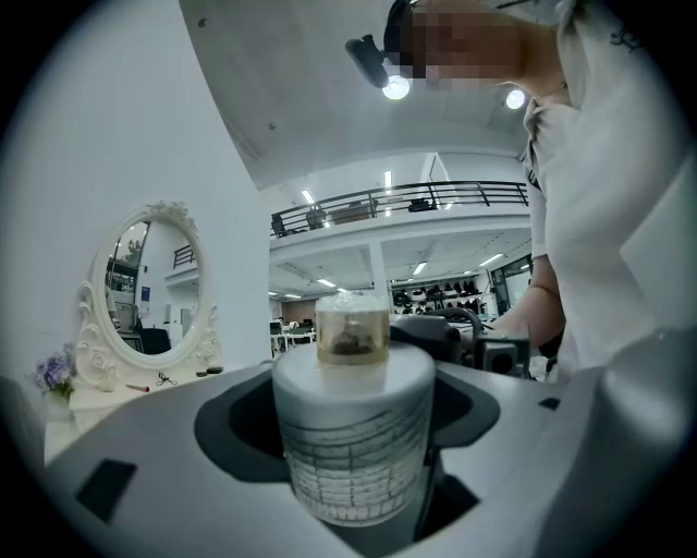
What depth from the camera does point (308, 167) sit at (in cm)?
380.3

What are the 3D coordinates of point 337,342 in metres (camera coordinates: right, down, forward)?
(-0.006, 0.033, 0.081)

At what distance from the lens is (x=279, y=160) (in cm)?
358.9

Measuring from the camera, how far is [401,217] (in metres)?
2.930

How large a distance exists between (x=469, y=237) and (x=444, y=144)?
254.6cm

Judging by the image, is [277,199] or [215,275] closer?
[215,275]

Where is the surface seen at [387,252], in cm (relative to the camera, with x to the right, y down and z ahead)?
(84.2, -56.7, 353.0)

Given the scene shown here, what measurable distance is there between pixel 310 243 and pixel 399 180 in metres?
3.426

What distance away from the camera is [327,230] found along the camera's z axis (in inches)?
123.48

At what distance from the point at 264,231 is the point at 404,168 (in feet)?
14.998

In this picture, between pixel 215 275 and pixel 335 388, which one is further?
pixel 215 275

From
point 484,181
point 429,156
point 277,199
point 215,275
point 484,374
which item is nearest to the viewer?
point 484,374

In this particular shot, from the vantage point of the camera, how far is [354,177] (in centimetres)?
430.4

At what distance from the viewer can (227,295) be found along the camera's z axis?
30.76 inches

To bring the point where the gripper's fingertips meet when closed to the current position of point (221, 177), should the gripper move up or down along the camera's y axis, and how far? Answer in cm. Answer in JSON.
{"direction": "up", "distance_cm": 66.5}

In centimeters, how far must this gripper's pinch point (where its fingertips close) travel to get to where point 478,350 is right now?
11.1

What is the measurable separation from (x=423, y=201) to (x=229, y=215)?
12.095 ft

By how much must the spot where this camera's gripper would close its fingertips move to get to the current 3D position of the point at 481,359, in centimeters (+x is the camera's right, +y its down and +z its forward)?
(11.0, 1.9, 0.3)

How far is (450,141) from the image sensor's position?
3042 millimetres

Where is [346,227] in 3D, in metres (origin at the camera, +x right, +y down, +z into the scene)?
(-0.038, -0.972, 3.055)

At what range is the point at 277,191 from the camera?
4.482 meters

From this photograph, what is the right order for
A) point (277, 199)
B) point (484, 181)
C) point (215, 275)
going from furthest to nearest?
point (277, 199), point (484, 181), point (215, 275)

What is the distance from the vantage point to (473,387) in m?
0.055

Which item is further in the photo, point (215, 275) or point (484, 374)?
point (215, 275)

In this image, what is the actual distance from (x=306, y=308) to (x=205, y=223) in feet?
18.916

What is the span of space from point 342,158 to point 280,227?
2.367 m

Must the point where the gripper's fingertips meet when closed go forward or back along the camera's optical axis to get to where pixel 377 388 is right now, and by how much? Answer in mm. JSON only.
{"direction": "back", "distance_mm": 46}
